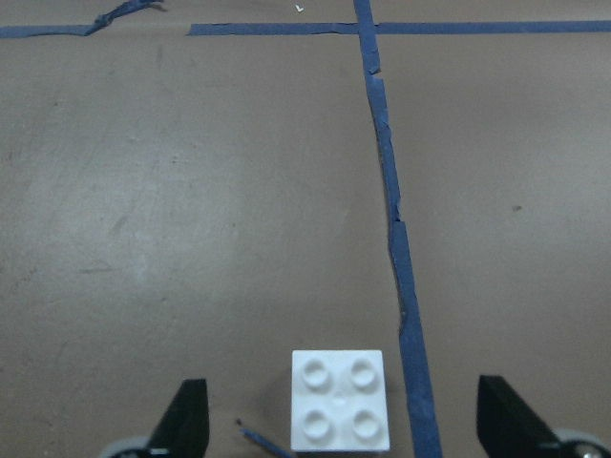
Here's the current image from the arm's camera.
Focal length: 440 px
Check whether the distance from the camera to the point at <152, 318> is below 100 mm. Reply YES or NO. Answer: NO
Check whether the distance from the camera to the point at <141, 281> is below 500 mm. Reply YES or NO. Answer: YES
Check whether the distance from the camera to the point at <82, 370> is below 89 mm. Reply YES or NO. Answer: NO
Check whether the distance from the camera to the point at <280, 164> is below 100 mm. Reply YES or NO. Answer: NO
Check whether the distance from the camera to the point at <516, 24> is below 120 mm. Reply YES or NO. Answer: NO
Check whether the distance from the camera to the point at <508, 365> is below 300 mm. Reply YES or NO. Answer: YES
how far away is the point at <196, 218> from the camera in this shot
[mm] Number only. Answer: 207
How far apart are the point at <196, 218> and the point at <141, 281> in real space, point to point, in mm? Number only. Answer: 37
